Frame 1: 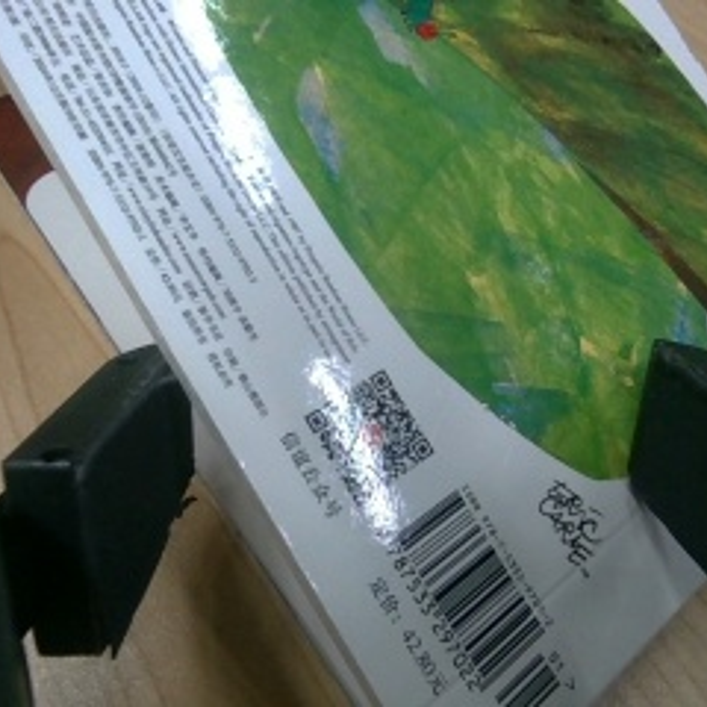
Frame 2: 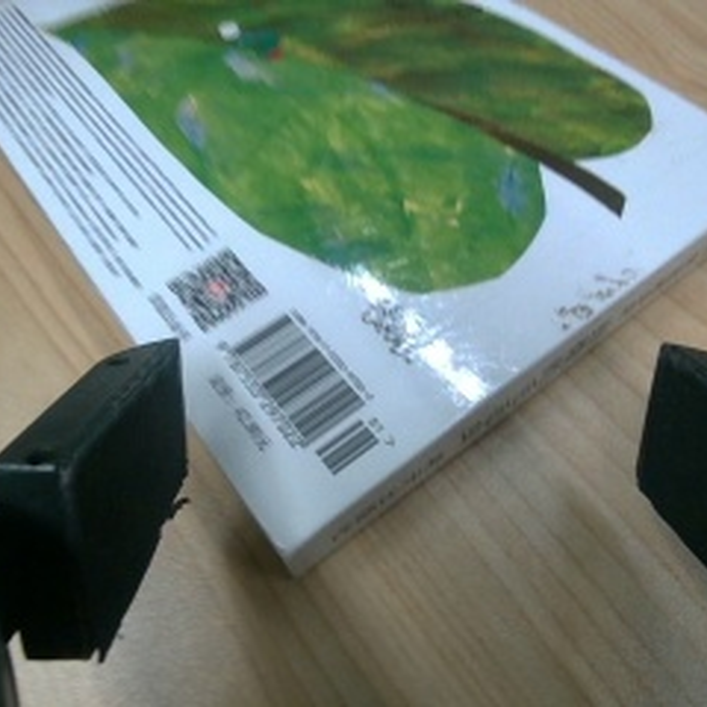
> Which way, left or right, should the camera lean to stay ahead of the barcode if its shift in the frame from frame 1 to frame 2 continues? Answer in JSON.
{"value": "left"}
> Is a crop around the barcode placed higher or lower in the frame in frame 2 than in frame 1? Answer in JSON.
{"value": "higher"}
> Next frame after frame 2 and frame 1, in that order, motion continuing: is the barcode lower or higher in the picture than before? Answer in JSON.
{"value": "lower"}
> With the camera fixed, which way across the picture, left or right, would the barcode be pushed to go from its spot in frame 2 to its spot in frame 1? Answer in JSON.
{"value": "right"}
